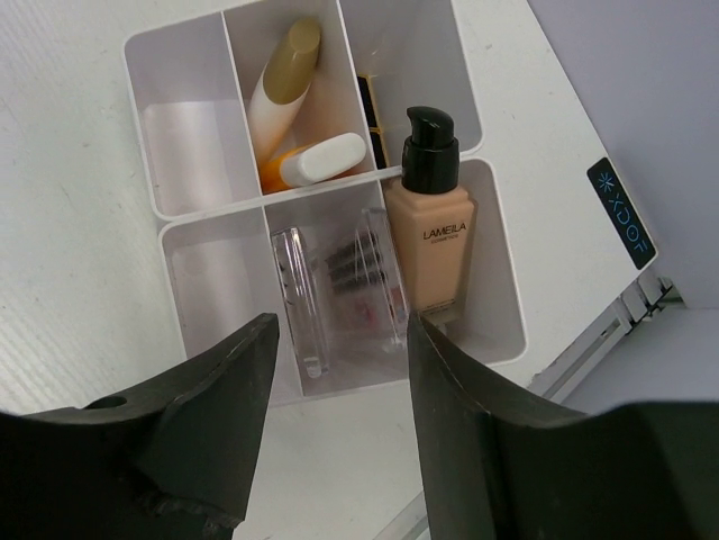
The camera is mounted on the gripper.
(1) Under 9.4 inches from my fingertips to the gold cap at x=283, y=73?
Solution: yes
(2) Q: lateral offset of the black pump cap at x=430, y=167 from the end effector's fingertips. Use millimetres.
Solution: right 34 millimetres
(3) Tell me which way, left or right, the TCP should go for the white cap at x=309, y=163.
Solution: left
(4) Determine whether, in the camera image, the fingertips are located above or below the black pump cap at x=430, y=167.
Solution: below
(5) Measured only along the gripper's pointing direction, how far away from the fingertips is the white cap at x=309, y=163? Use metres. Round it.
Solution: about 0.07 metres
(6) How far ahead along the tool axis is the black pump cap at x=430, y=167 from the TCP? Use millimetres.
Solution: about 64 millimetres
